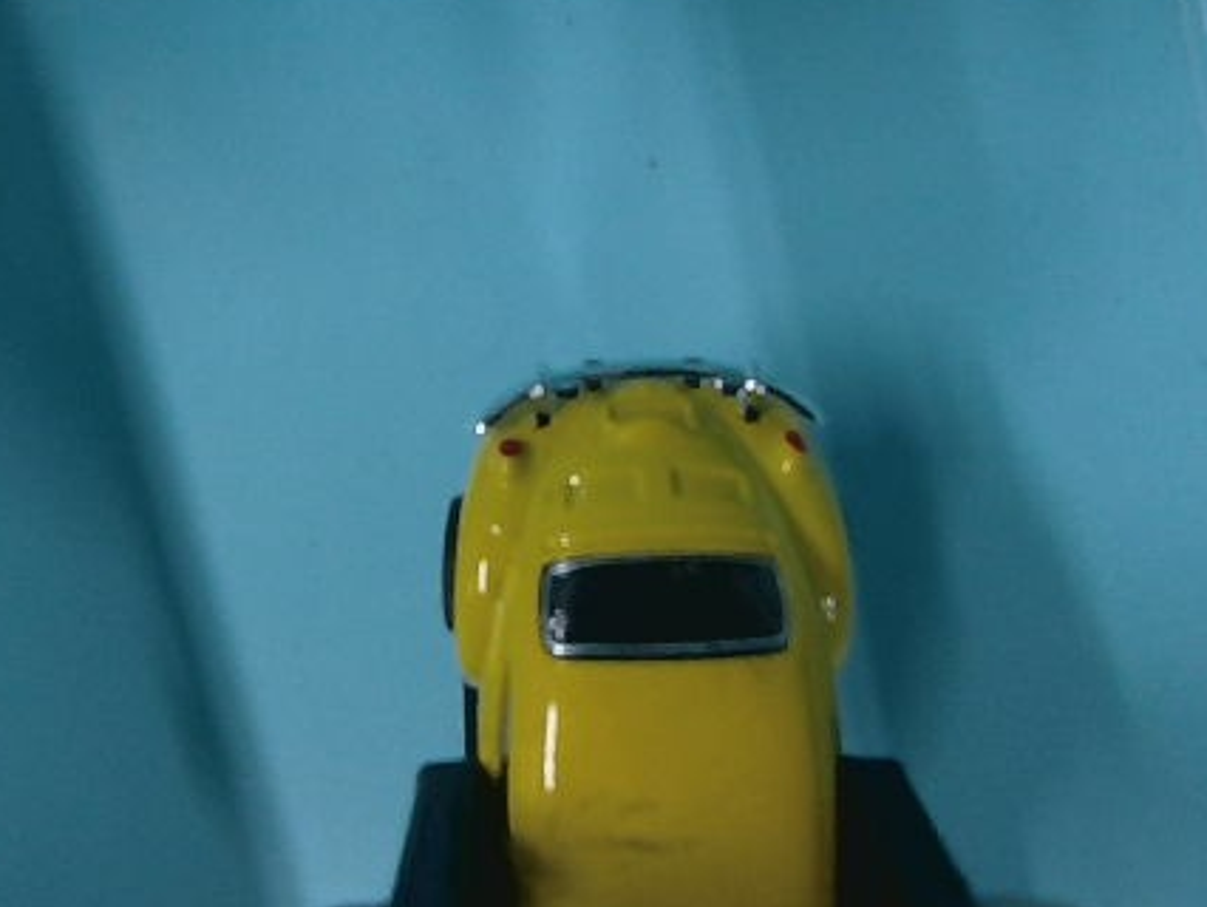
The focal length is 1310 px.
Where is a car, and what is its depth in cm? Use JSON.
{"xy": [650, 571], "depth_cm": 14.3}
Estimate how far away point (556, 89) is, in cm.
19.4
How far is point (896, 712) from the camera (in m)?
0.20
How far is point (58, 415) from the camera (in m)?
0.20
